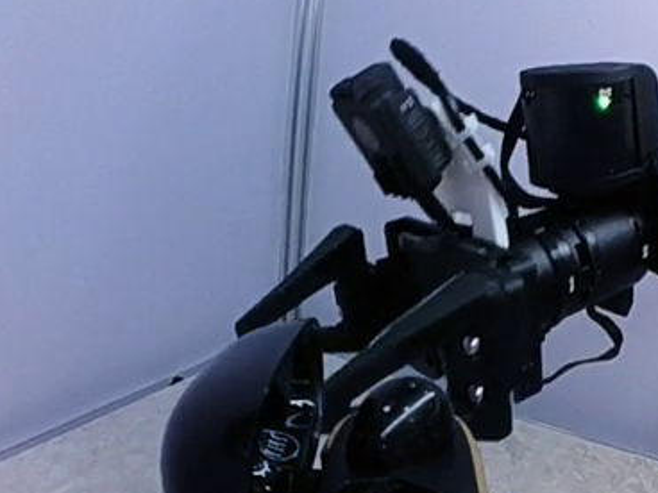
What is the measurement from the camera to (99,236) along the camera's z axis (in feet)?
2.33

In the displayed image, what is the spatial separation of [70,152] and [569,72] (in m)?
0.55

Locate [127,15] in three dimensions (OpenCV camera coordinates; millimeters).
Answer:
(-235, -264, 671)

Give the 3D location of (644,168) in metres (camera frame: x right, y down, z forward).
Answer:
(0.158, -0.040, 0.288)

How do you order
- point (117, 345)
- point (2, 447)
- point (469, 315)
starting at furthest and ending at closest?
point (117, 345), point (2, 447), point (469, 315)

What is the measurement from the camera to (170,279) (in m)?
0.82

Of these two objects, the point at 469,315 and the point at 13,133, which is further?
the point at 13,133

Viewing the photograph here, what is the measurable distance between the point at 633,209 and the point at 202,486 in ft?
0.92

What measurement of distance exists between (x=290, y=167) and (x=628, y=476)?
0.65m

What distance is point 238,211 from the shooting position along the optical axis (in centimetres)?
90.9

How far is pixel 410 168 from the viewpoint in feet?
0.82

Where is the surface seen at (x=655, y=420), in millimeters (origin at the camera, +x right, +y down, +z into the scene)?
(431, 234, 742)

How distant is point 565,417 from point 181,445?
32.96 inches

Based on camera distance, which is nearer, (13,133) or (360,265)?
(360,265)

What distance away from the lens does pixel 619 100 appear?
10.84 inches

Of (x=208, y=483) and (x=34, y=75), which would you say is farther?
(x=34, y=75)

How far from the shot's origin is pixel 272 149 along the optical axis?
944 millimetres

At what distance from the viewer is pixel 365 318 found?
0.29 metres

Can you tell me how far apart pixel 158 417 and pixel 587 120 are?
2.008 feet

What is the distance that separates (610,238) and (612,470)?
1.597ft

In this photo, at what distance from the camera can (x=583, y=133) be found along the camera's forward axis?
0.28 meters

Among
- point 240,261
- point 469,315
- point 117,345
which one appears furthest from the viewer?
point 240,261

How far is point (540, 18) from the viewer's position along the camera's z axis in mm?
736
